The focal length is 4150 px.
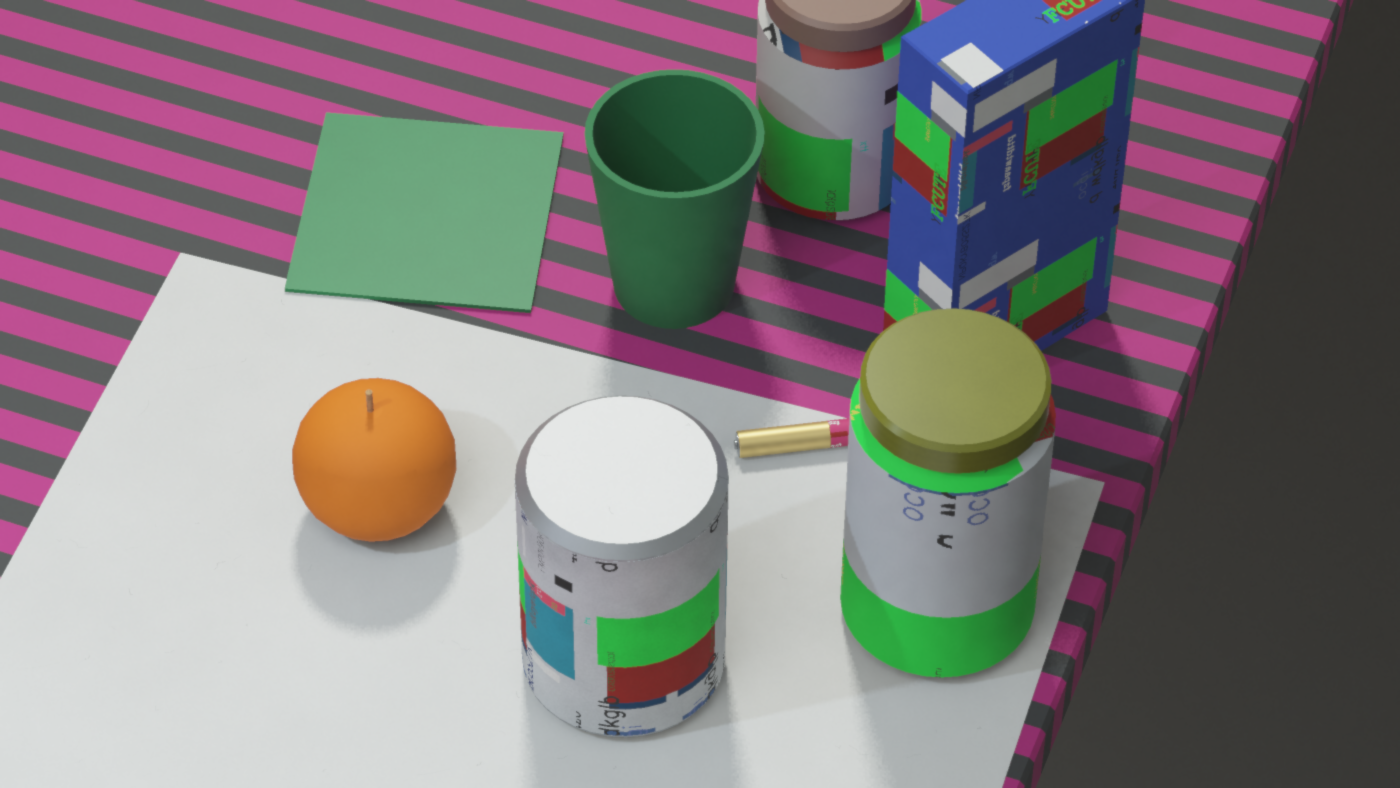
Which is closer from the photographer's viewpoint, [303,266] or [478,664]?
[478,664]

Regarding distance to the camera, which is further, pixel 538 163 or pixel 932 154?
pixel 538 163

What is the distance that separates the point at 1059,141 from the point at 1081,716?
3.883 ft

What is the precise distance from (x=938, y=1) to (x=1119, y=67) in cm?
23.5

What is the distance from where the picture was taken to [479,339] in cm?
161.6

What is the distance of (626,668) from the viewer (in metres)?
1.456

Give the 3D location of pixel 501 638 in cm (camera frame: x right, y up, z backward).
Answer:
(-7.3, -9.0, -152.1)

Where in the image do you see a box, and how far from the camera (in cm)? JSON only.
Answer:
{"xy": [1012, 161], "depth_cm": 151.1}

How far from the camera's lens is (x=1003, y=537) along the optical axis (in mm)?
1449

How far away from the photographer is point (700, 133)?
1.609m

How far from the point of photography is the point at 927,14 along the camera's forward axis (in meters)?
1.737

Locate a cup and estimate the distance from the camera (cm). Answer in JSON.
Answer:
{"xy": [674, 152], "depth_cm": 161.8}

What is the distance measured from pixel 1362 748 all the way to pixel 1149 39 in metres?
1.021

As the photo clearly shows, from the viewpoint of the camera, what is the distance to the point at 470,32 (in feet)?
5.670

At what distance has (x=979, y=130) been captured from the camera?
148.3 centimetres

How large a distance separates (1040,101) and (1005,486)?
15.5 centimetres

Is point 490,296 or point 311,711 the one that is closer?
point 311,711

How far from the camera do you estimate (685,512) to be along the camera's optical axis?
141.8cm

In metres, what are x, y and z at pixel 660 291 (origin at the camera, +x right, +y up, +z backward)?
(-0.015, 0.040, -1.601)
